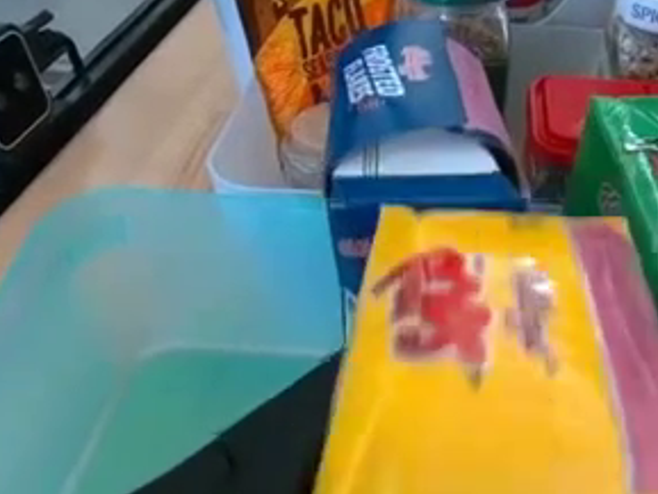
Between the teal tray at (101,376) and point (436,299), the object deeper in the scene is the teal tray at (101,376).
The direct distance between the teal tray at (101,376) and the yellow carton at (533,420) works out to 0.216 metres.
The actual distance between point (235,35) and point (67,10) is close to 2.283 metres.
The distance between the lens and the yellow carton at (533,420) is 0.067 metres.
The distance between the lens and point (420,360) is 0.074 metres.
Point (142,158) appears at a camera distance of 0.376 metres.
